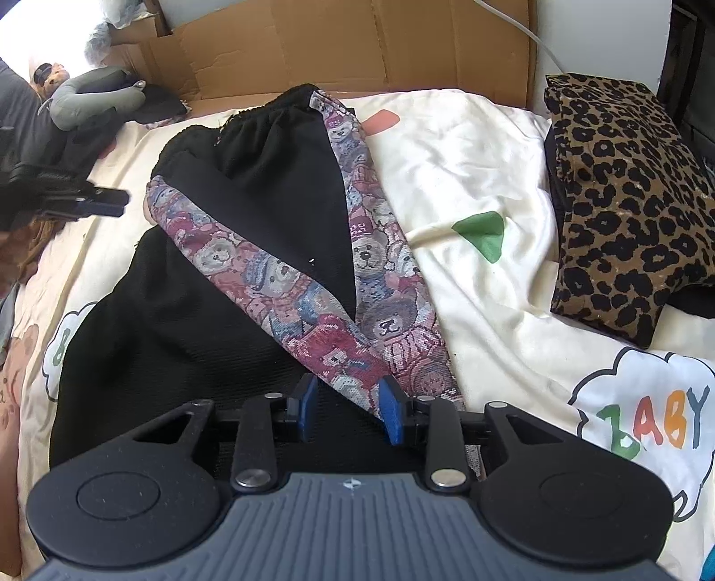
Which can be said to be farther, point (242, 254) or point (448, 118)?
point (448, 118)

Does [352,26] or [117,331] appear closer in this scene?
[117,331]

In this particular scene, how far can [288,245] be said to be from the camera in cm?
27.4

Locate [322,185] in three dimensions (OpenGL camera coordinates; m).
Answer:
(-0.032, 0.118, -0.311)

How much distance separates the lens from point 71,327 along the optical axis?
0.968 ft

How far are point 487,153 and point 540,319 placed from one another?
0.205m

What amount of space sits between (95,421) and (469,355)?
309 millimetres

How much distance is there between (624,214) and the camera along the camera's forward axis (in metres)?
0.191

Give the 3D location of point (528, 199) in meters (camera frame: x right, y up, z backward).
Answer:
(0.163, 0.100, -0.269)

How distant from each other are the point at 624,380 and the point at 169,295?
0.370 meters

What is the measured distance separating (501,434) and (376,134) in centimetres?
37.8

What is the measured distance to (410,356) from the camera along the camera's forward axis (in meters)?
0.206

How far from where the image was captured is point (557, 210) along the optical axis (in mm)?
248

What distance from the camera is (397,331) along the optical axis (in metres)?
0.220

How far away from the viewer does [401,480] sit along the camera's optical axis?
5.6 cm

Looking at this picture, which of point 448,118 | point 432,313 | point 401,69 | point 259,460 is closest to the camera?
point 259,460

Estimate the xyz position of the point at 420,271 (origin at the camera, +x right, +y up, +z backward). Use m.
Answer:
(0.050, 0.026, -0.251)

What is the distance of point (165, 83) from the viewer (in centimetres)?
62.1

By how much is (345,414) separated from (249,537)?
157 mm

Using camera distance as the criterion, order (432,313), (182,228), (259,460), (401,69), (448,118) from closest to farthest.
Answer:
(259,460) → (432,313) → (182,228) → (448,118) → (401,69)

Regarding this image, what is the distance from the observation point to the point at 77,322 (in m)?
0.297

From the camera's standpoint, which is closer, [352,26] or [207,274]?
[207,274]

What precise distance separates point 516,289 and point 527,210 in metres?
0.091
